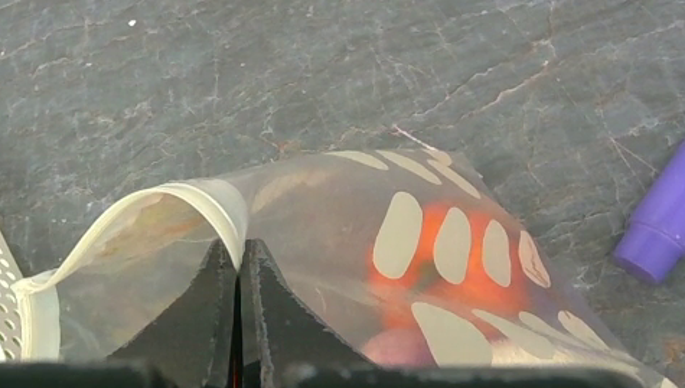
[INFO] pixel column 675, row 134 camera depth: 37.9 centimeters
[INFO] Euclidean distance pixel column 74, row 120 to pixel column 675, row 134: 44.1 centimeters
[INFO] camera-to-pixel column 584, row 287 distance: 36.0 centimeters
